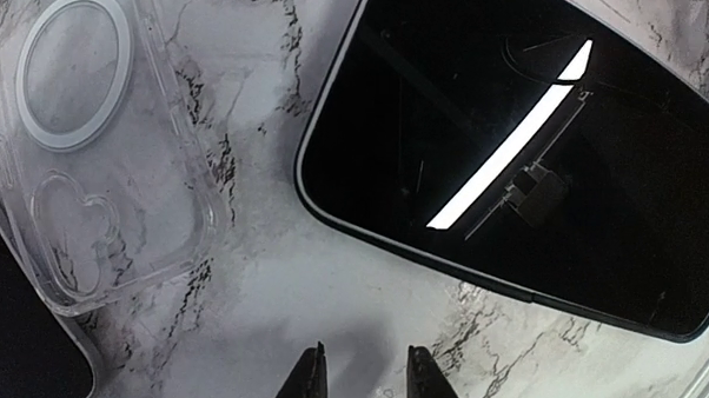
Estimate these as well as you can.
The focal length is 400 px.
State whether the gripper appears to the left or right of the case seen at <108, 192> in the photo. Right
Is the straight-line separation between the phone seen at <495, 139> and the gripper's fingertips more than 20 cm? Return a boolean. False
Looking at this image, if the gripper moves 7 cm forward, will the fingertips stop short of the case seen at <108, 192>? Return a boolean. False
